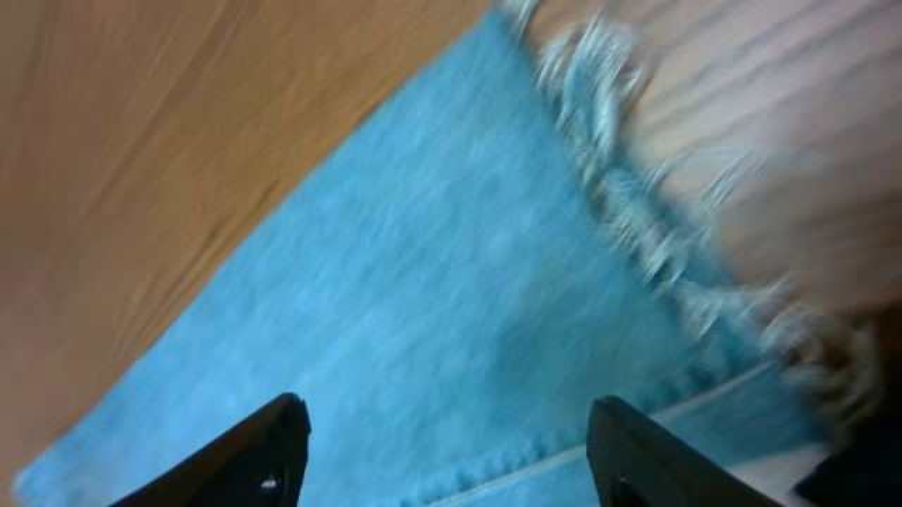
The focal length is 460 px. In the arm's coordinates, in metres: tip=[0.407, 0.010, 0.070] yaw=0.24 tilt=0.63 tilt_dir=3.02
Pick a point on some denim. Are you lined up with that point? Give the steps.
Denim: pixel (427, 297)
Spot straight below the gripper: (576, 312)
Gap right in the picture ≈ -0.066 m
Gap up in the picture ≈ -0.008 m, ignoring height (the point only appears above the landing spot because of the viewpoint)
Picture right, in the arm's axes = (cos(yaw), sin(yaw)) = (cos(0.24), sin(0.24)) = (0.971, 0.238)
Picture up, in the arm's axes = (-sin(yaw), cos(yaw)) = (-0.238, 0.971)
Move = gap right · picture right + gap up · picture up = -0.066 · (0.971, 0.238) + (-0.008) · (-0.238, 0.971) = (-0.062, -0.023) m
New position = tip + move = (0.407, 0.010) + (-0.062, -0.023) = (0.345, -0.013) m
Distance to move = √((-0.062)² + (-0.023)²) = 0.066 m
Lined up (within 0.02 m)? 0.066 ≥ 0.02, so no
